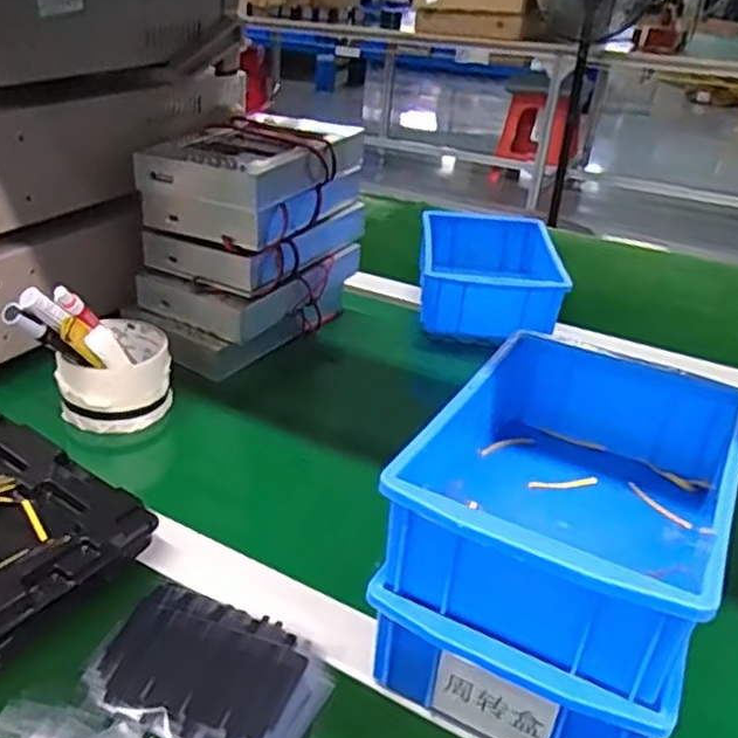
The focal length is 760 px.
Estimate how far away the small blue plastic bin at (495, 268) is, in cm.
80.1
